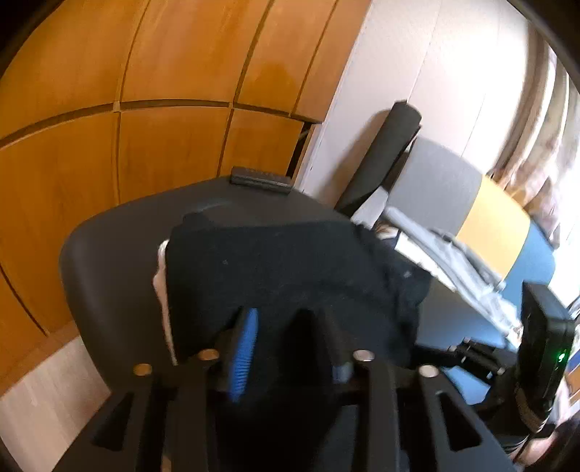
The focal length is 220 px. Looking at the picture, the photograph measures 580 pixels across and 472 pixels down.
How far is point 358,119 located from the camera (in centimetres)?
104.0

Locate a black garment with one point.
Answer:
(282, 269)

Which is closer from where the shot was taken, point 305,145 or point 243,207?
point 243,207

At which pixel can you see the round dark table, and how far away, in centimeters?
[108, 254], 23.8 centimeters

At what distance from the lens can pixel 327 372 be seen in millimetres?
70

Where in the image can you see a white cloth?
(161,275)

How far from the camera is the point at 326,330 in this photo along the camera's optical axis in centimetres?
9.0

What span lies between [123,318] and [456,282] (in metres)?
0.92

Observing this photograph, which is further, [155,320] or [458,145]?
[458,145]

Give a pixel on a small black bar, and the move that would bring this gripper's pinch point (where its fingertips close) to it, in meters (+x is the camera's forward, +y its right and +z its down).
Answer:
[261, 179], offset (0.385, -0.057, -0.207)

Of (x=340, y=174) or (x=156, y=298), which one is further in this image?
(x=340, y=174)

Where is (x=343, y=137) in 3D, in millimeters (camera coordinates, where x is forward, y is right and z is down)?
(1131, 336, -652)

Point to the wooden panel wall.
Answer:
[163, 72]

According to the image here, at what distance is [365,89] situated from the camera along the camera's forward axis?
0.94 m

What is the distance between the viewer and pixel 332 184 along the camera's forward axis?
4.202 feet

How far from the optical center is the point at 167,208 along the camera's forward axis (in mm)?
359

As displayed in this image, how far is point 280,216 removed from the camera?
45.0 cm

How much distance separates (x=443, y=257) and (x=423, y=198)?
297 millimetres

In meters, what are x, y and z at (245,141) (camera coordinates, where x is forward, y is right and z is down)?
(0.709, -0.138, -0.386)

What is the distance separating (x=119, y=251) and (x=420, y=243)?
0.88 m

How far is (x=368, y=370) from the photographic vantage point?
2.54 inches

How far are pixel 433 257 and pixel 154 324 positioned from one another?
0.84 m

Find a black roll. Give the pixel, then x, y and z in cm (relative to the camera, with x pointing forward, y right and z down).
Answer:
(384,156), at (91.2, 47.1, -45.1)
